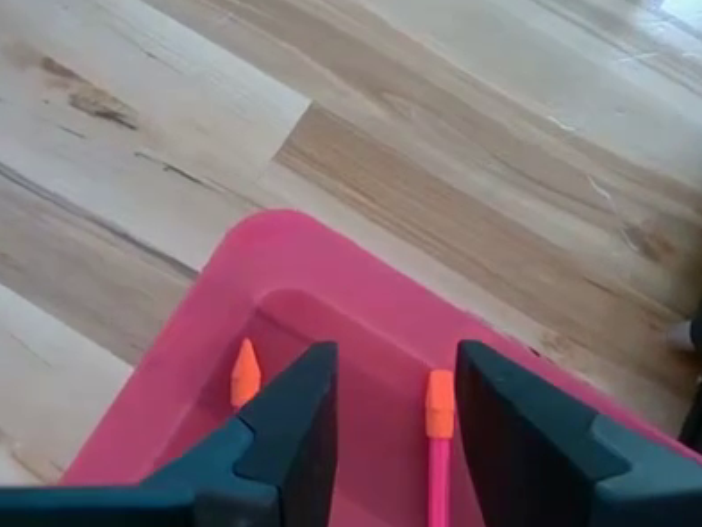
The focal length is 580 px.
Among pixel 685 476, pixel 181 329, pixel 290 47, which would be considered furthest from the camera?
pixel 290 47

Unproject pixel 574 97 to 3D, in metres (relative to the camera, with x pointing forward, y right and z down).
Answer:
(0.263, 0.102, -0.076)

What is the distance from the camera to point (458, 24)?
26.6 centimetres

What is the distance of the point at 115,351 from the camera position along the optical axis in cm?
22.3

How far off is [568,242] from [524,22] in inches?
4.18

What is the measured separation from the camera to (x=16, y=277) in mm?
225

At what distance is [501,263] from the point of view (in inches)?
9.59

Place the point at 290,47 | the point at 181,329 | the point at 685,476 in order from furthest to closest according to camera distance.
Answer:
1. the point at 290,47
2. the point at 181,329
3. the point at 685,476

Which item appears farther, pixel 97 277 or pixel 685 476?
pixel 97 277

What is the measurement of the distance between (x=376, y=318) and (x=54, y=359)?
0.411 feet

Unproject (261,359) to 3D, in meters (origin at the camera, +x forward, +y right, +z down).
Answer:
(0.226, -0.035, 0.038)

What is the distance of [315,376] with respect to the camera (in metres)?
0.087

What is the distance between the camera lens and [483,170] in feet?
0.825

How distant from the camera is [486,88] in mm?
260

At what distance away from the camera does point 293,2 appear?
26.1 centimetres

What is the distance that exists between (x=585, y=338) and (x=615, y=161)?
82 mm

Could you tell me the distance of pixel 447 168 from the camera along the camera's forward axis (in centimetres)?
25.0

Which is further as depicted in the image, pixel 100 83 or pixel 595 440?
pixel 100 83

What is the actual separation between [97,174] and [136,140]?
0.021 meters

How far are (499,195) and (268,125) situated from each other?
10.3 cm

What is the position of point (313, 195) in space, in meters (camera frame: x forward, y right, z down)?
(0.243, -0.016, -0.028)

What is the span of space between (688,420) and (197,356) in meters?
0.200

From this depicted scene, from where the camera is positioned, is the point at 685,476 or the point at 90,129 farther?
the point at 90,129
